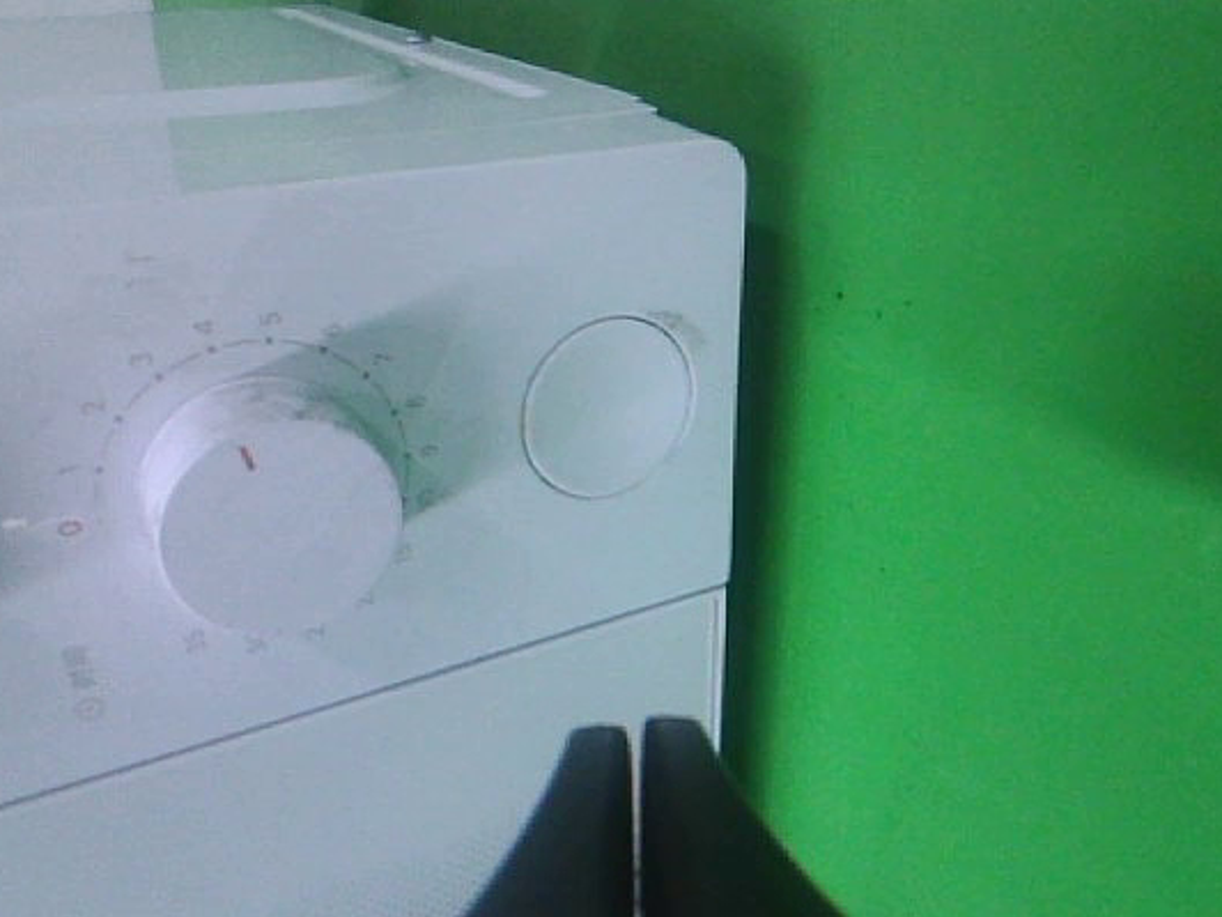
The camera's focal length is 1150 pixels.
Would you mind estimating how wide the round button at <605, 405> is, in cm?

3.5 cm

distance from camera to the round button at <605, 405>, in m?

0.205 m

